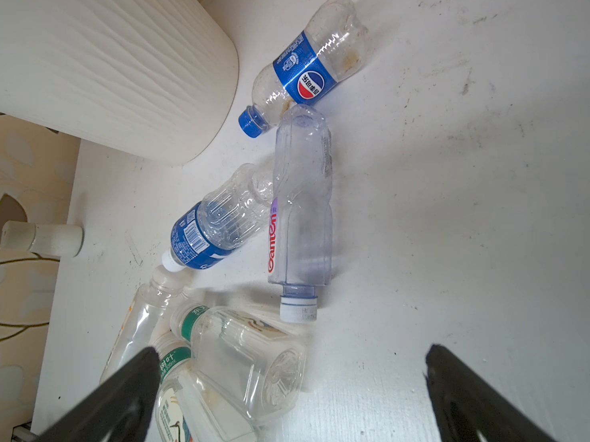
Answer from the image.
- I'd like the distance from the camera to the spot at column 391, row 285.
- approximately 22.2 cm
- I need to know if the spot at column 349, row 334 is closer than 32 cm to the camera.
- yes
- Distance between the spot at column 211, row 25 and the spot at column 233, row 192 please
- approximately 24.2 cm
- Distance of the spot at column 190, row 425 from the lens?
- approximately 23.3 cm
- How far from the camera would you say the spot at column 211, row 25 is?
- approximately 34.8 cm
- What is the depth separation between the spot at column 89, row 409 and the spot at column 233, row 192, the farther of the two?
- approximately 19.0 cm
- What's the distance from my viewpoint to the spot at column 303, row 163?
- approximately 23.6 cm
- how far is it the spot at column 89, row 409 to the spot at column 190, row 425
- approximately 20.5 cm
